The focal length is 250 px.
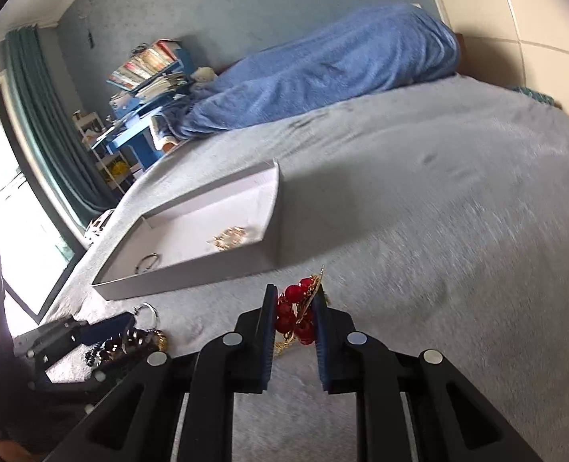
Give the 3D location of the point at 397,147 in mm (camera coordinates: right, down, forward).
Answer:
(175, -131, 339)

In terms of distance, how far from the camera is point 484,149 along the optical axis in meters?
0.247

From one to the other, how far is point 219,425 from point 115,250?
1.350ft

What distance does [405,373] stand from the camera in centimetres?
6.2

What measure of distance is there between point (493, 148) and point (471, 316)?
274mm

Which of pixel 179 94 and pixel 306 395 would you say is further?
pixel 179 94

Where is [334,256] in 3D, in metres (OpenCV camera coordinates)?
(0.044, 0.023, 0.215)

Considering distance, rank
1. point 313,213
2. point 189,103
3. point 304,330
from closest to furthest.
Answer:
point 304,330, point 313,213, point 189,103

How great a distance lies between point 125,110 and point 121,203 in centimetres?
141.8

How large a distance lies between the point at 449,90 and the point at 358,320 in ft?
2.422

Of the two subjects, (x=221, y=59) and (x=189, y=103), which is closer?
(x=189, y=103)

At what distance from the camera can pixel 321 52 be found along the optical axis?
2.724 feet

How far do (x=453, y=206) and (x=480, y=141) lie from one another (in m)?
0.183

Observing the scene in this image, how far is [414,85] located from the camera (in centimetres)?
66.8

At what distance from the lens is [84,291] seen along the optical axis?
36.0cm

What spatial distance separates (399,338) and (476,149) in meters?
0.293

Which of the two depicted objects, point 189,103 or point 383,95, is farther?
point 189,103

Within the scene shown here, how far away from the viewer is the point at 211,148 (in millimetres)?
814

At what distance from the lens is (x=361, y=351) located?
71 millimetres

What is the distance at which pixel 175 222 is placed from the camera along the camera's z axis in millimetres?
410

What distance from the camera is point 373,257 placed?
0.196 m

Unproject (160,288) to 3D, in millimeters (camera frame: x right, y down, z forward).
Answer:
(-146, 67, 258)

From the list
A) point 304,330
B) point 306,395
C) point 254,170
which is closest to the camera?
point 304,330
